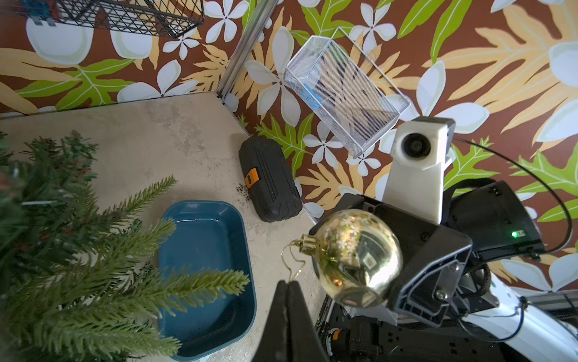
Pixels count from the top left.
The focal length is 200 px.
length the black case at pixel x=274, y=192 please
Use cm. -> Around 25.1 cm
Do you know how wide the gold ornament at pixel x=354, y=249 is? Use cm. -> Around 5.2 cm
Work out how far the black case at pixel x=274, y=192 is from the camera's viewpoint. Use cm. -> Around 56.3 cm
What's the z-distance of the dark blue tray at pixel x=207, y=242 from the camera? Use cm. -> Around 45.1 cm
